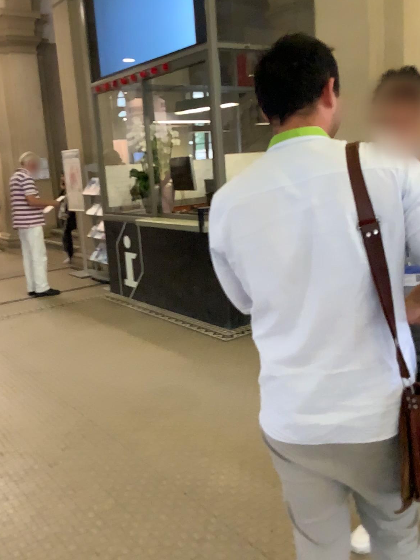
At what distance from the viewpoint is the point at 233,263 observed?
54.0 inches

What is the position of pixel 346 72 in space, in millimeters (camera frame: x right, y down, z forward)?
(1088, -1648, 4485)

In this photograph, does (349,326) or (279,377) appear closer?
(349,326)

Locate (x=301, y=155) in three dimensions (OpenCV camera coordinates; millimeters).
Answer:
(204, -278, 1268)

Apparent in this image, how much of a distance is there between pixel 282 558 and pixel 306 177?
5.35ft

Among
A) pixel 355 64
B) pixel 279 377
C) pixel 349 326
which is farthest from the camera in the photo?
pixel 355 64

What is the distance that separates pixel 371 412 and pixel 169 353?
11.4ft

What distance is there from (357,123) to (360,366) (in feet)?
12.3

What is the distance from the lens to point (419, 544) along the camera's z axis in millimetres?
1791

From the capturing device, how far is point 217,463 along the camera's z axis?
9.68 feet

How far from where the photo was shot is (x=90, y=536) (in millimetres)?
2428

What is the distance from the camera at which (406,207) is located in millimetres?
1184

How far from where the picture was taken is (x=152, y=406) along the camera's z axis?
12.1 ft

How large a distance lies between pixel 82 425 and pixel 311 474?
91.0 inches

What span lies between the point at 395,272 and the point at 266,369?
1.33 feet

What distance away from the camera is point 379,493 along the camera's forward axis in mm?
1483

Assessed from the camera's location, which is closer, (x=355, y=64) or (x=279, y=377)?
(x=279, y=377)

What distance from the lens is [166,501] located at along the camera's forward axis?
8.68 feet

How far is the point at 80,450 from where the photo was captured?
3.18 metres

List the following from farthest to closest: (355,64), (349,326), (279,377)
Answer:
(355,64) > (279,377) > (349,326)

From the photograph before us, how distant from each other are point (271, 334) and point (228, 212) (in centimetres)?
31

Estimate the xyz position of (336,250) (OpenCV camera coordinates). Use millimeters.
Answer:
(269, -63, 1215)
